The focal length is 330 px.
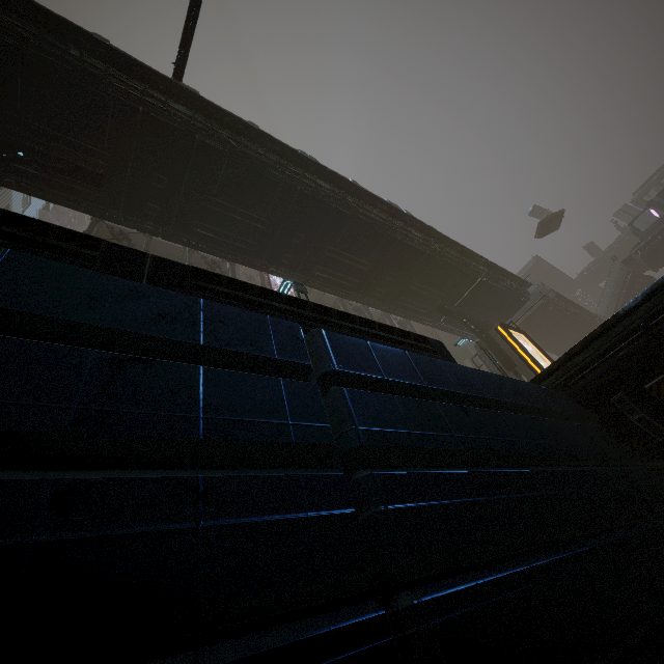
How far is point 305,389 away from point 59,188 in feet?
46.3

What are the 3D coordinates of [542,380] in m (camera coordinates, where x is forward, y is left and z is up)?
(7.63, -4.83, -1.11)

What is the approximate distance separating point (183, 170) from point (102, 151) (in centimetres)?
257

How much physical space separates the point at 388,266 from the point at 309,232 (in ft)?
16.6

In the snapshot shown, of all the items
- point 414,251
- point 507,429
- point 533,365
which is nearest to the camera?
point 507,429

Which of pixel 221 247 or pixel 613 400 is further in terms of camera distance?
pixel 221 247

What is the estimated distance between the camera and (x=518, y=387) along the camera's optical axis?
6402 millimetres

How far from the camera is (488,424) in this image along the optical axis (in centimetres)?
468

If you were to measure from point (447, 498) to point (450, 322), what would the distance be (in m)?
21.6

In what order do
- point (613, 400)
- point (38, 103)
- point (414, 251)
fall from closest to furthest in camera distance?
point (613, 400) < point (38, 103) < point (414, 251)

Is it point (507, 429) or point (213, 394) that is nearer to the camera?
point (213, 394)

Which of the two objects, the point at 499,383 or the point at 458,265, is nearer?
the point at 499,383

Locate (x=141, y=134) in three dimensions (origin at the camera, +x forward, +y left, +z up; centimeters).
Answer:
(1152, 660, 686)

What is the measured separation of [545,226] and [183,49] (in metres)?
34.3

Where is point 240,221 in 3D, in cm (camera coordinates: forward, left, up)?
(1451, 401, 483)

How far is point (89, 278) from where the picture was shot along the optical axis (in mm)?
2877

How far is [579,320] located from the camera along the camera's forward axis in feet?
111

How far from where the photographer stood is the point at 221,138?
12.2 m

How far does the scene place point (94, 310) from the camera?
105 inches

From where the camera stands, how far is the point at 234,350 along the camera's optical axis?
3160 millimetres

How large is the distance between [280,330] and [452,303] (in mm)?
20294

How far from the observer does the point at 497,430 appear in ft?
15.5

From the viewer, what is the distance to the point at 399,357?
4785mm
